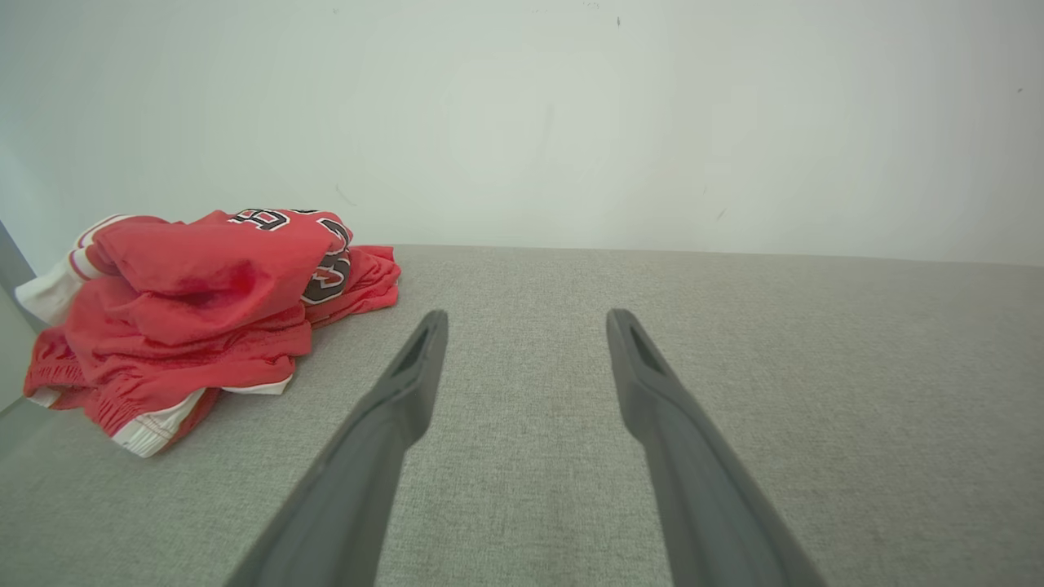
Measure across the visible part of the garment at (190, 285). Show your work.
Real size ~ 12.0 cm
Edge pixels: (158, 218), (243, 393)
Apparent size = sqrt((243 - 158)**2 + (393 - 218)**2) = 195 px
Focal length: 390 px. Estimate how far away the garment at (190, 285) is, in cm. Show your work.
Distance = focal length * real size / apparent size = 390 * 12.0 / 195 = 24.0 cm
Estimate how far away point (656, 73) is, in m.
0.512
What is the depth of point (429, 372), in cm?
8.8
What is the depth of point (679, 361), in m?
0.273
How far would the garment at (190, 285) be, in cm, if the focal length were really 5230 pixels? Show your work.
Distance = focal length * real size / apparent size = 5230 * 12.0 / 195 = 321.8 cm
